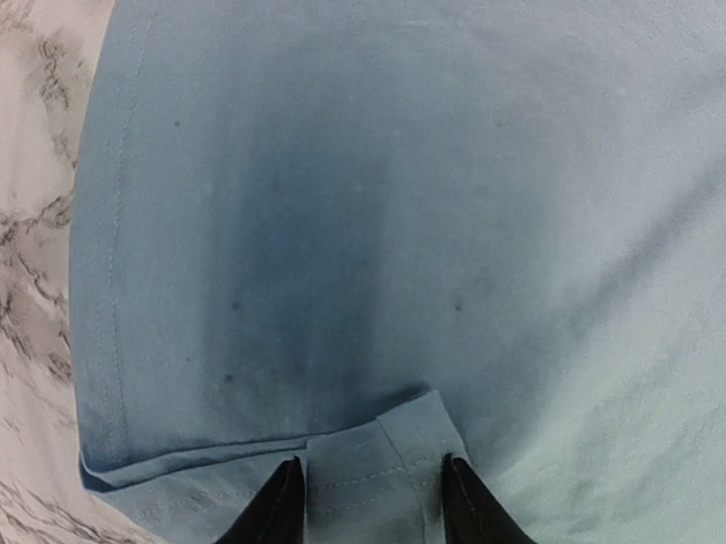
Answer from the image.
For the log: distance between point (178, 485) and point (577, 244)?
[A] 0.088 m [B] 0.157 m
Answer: B
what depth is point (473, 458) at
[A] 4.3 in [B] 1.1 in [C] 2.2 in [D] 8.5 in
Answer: A
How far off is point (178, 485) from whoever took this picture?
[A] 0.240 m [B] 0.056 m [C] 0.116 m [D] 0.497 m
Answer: C
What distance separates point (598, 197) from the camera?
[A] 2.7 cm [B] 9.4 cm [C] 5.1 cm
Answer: B
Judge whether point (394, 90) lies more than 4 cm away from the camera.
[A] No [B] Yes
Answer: B
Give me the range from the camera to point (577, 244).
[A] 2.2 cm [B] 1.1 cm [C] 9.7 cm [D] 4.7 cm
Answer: C
